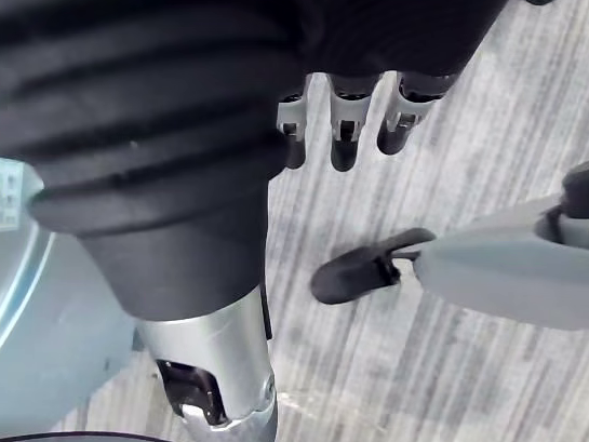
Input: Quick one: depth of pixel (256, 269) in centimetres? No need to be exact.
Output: 7
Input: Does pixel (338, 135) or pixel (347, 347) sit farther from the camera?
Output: pixel (347, 347)
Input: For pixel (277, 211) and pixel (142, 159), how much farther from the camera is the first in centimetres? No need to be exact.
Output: 46
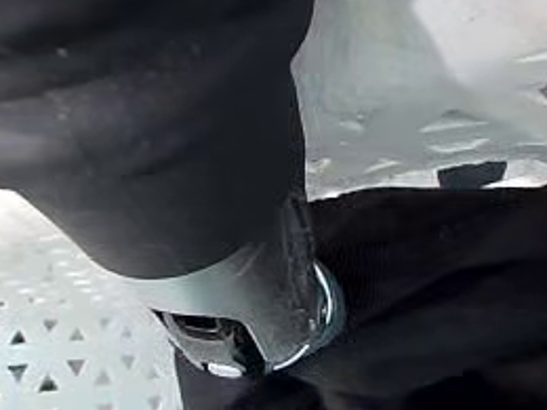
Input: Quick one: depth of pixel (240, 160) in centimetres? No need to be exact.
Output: 7
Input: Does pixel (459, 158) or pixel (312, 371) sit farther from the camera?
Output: pixel (312, 371)
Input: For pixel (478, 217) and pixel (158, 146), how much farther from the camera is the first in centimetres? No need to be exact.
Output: 5
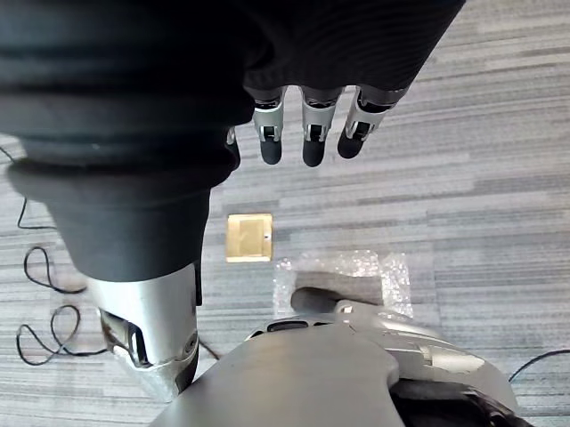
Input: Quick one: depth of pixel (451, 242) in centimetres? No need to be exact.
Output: 57
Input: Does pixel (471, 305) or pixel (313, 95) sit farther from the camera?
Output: pixel (471, 305)
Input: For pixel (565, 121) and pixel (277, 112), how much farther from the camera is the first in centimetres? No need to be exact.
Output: 42
